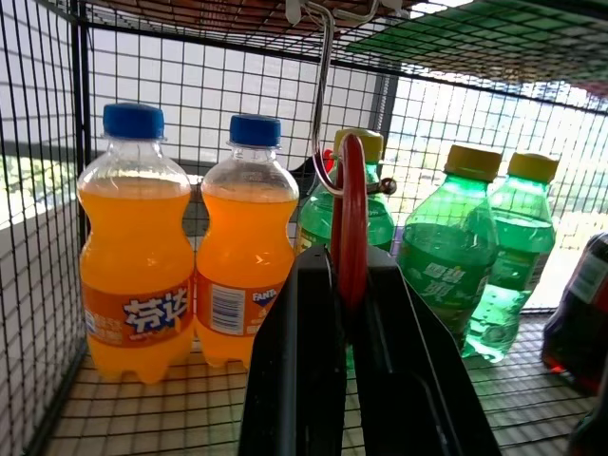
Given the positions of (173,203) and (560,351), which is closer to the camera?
(173,203)

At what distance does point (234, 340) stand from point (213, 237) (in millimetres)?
68

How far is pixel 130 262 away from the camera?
0.207 metres

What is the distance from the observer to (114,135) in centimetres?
19.3

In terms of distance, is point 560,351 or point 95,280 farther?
point 560,351

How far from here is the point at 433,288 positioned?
9.29 inches

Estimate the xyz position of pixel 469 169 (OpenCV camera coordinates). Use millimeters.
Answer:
(102, -37, 231)

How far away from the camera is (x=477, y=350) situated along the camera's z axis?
297mm

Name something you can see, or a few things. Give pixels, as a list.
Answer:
- metal hook (321, 105)

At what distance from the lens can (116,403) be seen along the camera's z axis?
214 mm

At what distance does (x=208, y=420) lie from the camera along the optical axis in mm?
214

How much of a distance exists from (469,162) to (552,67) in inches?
3.91

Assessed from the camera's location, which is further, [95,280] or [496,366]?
[496,366]

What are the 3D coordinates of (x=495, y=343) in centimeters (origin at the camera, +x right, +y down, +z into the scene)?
(14.9, 9.0, 29.2)

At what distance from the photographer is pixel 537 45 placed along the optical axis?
197 millimetres

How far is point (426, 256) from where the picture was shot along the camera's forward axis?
23.7 centimetres

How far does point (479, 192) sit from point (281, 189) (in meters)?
0.125

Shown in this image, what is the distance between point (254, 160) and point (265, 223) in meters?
0.039
